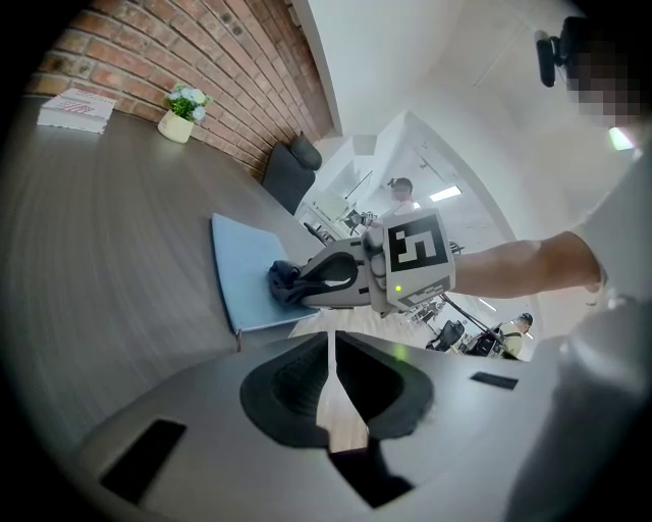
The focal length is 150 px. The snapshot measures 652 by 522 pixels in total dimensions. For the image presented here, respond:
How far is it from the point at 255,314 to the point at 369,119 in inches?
62.43

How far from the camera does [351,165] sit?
184.3 cm

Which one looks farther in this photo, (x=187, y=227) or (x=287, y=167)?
(x=287, y=167)

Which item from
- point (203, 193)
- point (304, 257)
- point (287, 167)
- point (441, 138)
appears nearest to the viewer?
point (203, 193)

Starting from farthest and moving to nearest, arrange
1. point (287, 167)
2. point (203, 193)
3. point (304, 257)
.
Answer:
1. point (287, 167)
2. point (304, 257)
3. point (203, 193)

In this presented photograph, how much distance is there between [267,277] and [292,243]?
215 mm

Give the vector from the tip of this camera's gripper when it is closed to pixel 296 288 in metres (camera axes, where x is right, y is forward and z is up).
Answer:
(-0.049, 0.091, 0.014)

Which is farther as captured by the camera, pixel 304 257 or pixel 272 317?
pixel 304 257

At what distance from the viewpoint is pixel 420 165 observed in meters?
2.898

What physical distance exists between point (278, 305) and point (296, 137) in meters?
1.208

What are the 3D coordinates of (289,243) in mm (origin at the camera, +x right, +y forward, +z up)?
(-103, 414, 42)

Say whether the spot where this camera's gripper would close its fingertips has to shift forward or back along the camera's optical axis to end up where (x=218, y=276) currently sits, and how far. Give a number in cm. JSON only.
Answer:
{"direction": "forward", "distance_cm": 6.2}

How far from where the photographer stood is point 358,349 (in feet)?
0.281

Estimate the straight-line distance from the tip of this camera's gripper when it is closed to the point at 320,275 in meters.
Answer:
0.125

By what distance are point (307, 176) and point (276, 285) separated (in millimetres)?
1165

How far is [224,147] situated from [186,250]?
2.562ft

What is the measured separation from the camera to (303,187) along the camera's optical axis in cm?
117.8

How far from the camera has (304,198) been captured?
1.408 meters

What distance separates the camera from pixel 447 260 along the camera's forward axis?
0.108 meters

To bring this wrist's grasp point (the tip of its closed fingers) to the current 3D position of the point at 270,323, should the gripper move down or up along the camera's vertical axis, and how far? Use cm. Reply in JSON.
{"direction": "down", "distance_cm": 2.5}

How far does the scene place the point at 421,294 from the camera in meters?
0.130

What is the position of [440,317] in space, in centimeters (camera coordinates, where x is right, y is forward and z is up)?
(313.3, 356.6, -164.1)

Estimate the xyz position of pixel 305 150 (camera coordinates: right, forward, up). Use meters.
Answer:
(-0.156, 0.940, 0.754)

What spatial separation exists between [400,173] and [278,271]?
185.78 inches

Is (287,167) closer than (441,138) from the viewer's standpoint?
Yes

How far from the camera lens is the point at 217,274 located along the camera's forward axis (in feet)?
0.565

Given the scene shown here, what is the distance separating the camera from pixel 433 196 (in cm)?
325.8
